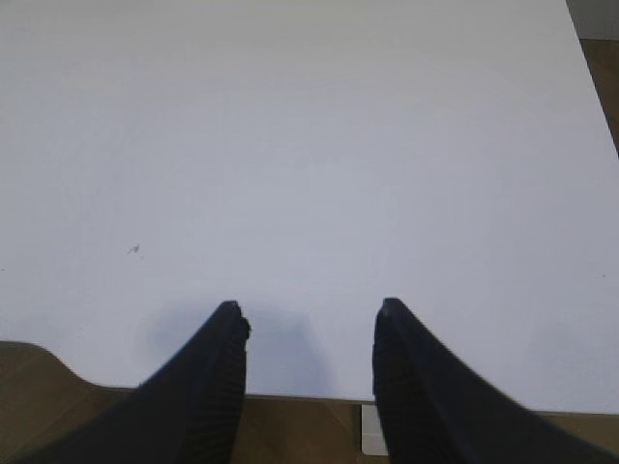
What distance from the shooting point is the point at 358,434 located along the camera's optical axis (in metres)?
0.992

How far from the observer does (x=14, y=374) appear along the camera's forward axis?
0.943 metres

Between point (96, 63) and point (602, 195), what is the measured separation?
0.456 meters

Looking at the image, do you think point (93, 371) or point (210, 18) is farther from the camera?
point (210, 18)

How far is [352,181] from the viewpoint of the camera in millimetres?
387

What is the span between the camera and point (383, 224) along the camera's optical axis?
1.207 feet

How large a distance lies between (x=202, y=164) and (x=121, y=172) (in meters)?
0.065

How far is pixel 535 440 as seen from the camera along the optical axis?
0.063 meters

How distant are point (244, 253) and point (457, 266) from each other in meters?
0.159

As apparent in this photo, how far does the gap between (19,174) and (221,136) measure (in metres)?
0.162

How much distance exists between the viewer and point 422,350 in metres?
0.091

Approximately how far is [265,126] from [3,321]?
0.796 ft

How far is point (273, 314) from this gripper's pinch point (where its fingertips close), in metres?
0.216

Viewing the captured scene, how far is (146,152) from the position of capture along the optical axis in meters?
0.396

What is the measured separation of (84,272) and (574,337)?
1.135ft

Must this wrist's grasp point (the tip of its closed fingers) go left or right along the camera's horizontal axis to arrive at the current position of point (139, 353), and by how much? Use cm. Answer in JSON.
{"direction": "left", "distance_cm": 11.2}

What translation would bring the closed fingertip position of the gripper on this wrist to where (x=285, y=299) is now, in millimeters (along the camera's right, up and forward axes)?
(-17, -36, 216)

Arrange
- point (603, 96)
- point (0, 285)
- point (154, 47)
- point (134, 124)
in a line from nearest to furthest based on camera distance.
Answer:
point (0, 285), point (134, 124), point (154, 47), point (603, 96)

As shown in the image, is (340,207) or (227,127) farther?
(227,127)

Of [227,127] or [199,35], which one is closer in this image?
[227,127]

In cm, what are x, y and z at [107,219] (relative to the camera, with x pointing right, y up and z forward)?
(-15.5, -0.5, 36.5)

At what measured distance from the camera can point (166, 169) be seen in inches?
15.29

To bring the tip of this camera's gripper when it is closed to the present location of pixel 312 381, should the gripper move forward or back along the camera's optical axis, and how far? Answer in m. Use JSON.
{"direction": "forward", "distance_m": 0.189}

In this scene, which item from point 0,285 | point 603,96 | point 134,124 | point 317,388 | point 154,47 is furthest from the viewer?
point 603,96

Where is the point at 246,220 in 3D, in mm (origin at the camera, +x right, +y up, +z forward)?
(-50, -6, 367)

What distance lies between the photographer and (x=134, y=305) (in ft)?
1.089

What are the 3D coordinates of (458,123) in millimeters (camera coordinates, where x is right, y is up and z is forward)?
(130, 80, 420)
